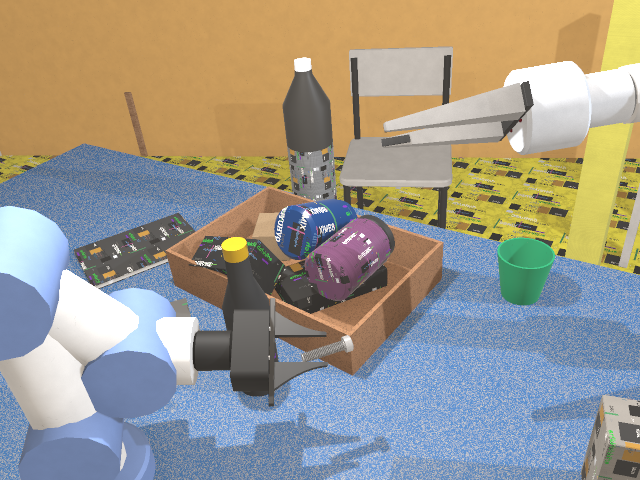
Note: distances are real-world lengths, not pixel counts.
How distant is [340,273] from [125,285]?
423mm

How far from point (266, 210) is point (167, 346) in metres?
0.56

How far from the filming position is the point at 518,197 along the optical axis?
2945mm

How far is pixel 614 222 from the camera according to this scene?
8.825 feet

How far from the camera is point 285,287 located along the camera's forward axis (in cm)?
91.6

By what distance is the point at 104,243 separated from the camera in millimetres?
1127

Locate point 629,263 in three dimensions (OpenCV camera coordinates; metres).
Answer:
(1.302, 0.099, 2.427)

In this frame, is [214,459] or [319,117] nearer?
[214,459]

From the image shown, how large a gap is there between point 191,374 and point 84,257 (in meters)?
0.57

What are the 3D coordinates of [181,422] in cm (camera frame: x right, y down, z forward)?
(-18.2, 24.0, 75.8)

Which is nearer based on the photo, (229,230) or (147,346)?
(147,346)

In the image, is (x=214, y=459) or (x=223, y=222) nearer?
(x=214, y=459)

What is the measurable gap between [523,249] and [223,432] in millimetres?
534

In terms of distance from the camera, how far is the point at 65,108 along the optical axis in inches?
143.47

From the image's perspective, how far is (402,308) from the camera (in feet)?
2.86

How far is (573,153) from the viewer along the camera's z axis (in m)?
3.24

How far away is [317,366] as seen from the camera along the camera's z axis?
0.64 m
